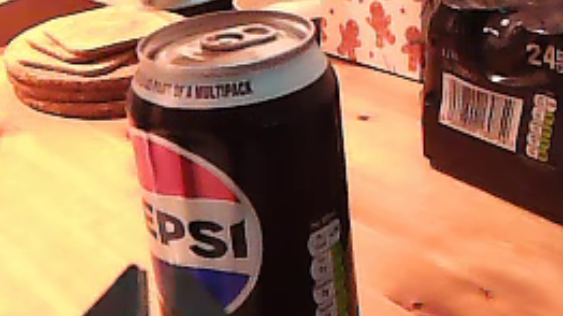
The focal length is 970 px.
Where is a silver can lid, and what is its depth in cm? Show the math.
Location: (233, 59)
Endpoints: (141, 64), (321, 53)
Size in pixels = √((321 − 141)² + (64 − 53)²) = 180 px
True size ≈ 5.2 cm
Depth = focal length × true size / size in pixels = 970 × 5.2 / 180 = 28.0 cm
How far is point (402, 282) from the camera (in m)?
0.554
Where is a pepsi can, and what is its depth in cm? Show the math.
Location: (237, 138)
Endpoints: (147, 222), (346, 203)
Size in pixels = √((346 − 147)² + (222 − 203)²) = 200 px
True size ≈ 6.0 cm
Depth = focal length × true size / size in pixels = 970 × 6.0 / 200 = 29.1 cm
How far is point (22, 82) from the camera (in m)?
0.844
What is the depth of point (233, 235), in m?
0.281
